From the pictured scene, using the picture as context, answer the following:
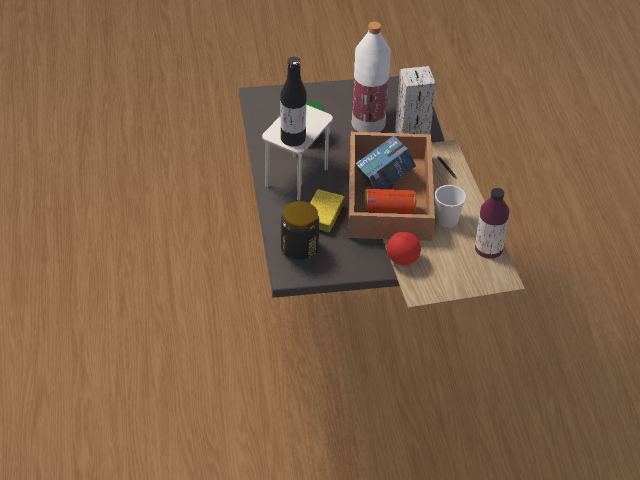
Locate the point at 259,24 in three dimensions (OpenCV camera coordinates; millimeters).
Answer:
(-239, -851, 5412)

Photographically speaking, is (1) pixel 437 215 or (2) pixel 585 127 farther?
(2) pixel 585 127

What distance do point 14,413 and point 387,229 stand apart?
143.0 centimetres

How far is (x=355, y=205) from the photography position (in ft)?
10.947

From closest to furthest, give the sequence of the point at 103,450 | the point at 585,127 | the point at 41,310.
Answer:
the point at 103,450, the point at 41,310, the point at 585,127

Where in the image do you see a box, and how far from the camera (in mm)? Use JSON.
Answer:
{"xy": [386, 164], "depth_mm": 3310}

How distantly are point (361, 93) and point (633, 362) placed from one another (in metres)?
1.383

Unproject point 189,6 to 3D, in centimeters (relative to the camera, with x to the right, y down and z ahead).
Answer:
(-52.2, -93.5, 548.6)

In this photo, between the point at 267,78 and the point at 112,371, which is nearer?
the point at 112,371

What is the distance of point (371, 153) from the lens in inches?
131.81

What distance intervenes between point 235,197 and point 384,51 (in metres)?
1.446

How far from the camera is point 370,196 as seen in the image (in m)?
3.267

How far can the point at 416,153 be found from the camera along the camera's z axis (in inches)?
135.87

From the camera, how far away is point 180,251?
4520 millimetres

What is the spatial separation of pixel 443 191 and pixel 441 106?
184.2 centimetres

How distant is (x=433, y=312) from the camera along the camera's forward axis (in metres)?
4.356

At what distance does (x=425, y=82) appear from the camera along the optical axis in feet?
11.059

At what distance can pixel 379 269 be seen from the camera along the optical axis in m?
3.193
